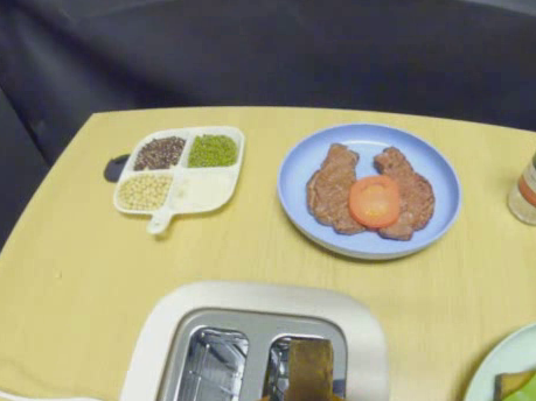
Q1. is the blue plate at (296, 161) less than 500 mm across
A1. yes

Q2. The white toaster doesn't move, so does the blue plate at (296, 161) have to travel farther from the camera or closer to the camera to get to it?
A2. closer

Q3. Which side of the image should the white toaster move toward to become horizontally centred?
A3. left

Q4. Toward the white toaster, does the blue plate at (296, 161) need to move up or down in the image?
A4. down

